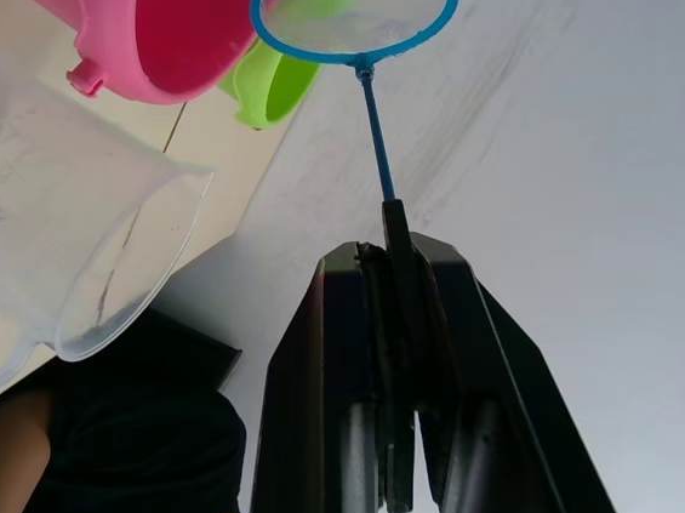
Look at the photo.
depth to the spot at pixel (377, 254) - 3.2 in
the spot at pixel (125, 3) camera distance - 5.1 in
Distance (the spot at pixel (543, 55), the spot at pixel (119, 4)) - 26.4 in
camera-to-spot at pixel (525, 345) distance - 2.5 in
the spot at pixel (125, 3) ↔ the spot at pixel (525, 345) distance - 5.3 in
